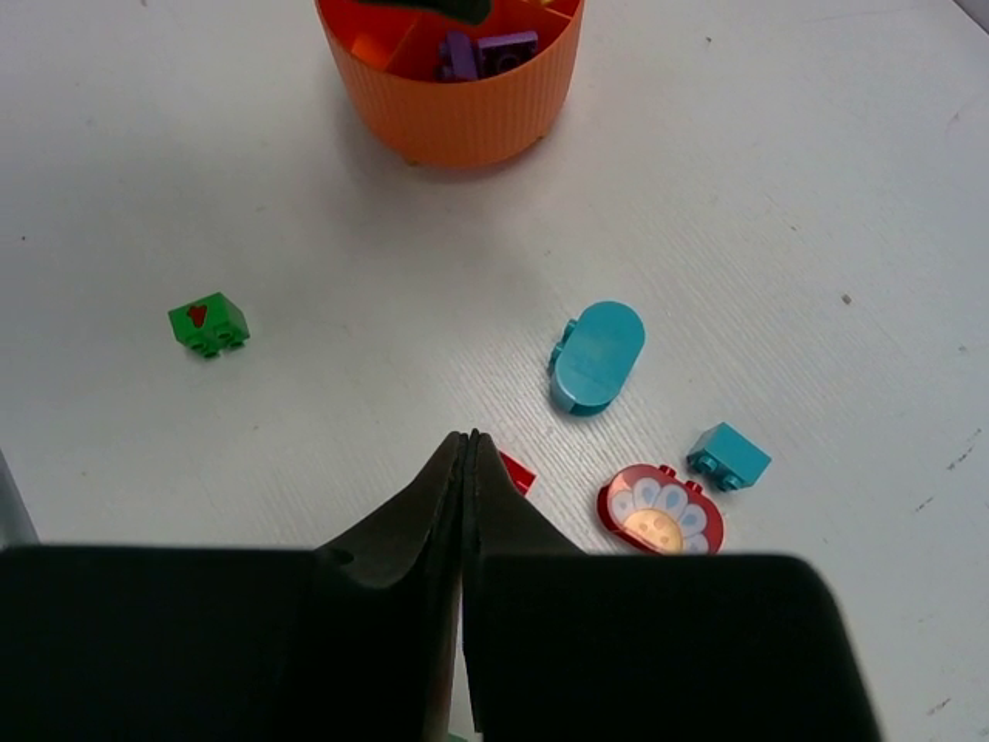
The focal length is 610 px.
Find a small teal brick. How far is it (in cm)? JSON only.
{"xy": [722, 455], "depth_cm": 31.8}
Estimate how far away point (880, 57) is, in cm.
41.8
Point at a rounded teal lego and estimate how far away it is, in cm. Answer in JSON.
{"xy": [595, 354], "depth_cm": 33.2}
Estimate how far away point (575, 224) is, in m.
0.387
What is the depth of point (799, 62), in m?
0.418
